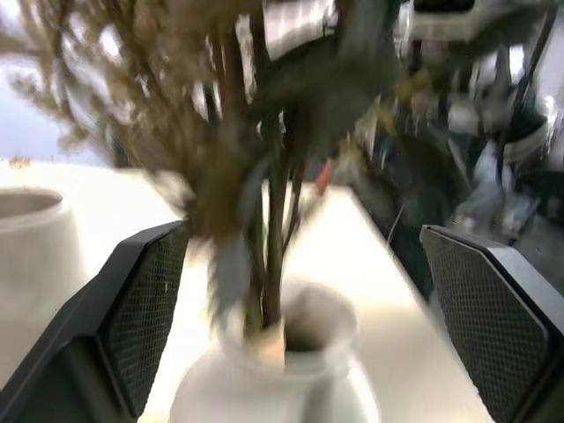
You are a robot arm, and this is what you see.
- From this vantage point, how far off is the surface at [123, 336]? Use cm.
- About 6.2 cm
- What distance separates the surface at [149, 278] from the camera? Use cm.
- About 7.3 cm
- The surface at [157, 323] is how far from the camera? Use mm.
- About 76 mm
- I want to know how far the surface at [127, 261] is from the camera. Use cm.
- About 7.1 cm
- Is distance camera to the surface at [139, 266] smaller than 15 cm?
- Yes
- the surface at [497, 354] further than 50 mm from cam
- Yes
